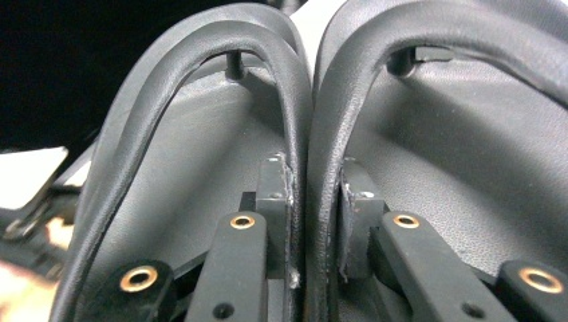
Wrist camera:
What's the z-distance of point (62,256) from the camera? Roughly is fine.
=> 26 centimeters
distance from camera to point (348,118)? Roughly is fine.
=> 9 centimeters
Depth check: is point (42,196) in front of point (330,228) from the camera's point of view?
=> no
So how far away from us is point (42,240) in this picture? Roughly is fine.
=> 26 centimeters
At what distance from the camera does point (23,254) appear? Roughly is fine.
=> 25 centimeters
